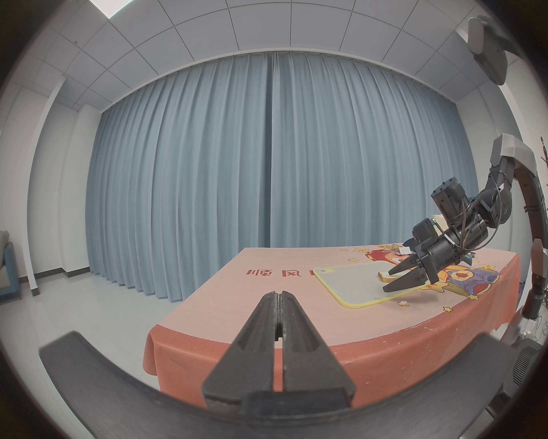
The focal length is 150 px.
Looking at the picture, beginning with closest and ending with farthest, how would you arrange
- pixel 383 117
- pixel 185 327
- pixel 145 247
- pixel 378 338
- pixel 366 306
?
pixel 378 338
pixel 185 327
pixel 366 306
pixel 383 117
pixel 145 247

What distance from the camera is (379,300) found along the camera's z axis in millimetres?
204

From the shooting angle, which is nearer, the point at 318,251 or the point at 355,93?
the point at 318,251

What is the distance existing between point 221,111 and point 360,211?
157.1 centimetres

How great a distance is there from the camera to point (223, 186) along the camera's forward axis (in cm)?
122.6

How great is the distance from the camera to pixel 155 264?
1.266m

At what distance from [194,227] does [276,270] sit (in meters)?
1.100

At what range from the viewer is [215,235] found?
4.011 ft

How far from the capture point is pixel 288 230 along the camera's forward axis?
119.3 centimetres

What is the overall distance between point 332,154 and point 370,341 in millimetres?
1318

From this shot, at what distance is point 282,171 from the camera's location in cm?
118.8

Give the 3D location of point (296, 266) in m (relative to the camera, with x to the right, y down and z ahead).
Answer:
(0.069, 0.142, 0.427)

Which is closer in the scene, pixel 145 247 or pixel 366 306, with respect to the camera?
pixel 366 306

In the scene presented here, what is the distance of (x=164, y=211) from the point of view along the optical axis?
49.57 inches

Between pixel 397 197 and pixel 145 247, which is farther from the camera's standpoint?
pixel 145 247

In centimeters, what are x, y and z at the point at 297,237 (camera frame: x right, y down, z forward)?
(19.4, 14.5, 115.9)

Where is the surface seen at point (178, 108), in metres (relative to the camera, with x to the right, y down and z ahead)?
(-1.077, -1.257, 1.257)

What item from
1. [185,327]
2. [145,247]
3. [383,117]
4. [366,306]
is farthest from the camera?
[145,247]

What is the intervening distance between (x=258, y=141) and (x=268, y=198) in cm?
51.3

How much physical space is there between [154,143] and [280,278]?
75.21 inches

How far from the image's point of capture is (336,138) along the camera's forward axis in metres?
1.159

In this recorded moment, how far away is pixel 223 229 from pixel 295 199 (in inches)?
26.15

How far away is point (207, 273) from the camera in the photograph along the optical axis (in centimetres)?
125.9
